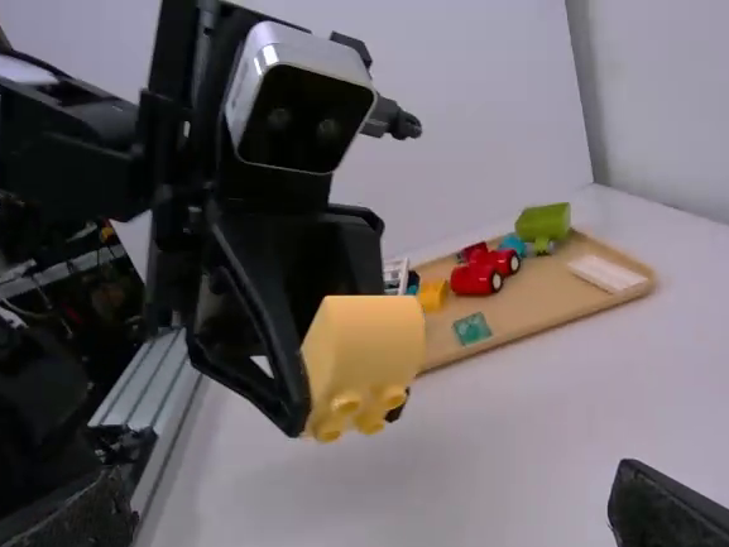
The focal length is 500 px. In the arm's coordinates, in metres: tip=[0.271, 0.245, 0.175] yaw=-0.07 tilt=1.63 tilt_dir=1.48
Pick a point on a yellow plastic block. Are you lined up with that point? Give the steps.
Yellow plastic block: at (363, 341)
Where the gripper would land if it went straight down: below the image
Error right in the image ≈ 0.000 m
Error up in the image ≈ 0.051 m
Image right, in the arm's axes = (cos(yaw), sin(yaw)) = (cos(-0.07), sin(-0.07)) = (0.998, -0.070)
Image up, in the arm's axes = (-sin(yaw), cos(yaw)) = (0.070, 0.998)
Move = error right · image right + error up · image up = 0.000 · (0.998, -0.070) + 0.051 · (0.070, 0.998) = (0.004, 0.051) m
Goal = tip + move = (0.271, 0.245) + (0.004, 0.051) = (0.275, 0.296) m
Length of the move = √(0.004² + 0.051²) = 0.051 m
Lined up (within 0.02 m)? 0.051 ≥ 0.02, so no
